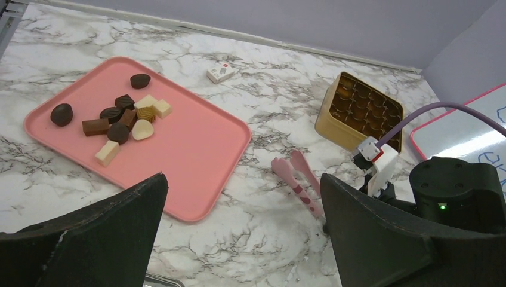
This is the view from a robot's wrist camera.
Question: Starting at the middle of the photo, does the path to the chocolate at (x=62, y=113) head away from or towards the right border?
[1] away from
[2] towards
Answer: [1]

Question: If you cut the picture in two and binned the half without the chocolate at (x=62, y=113), which half, left or right, did you bin?
[1] right
[2] left
Answer: [1]

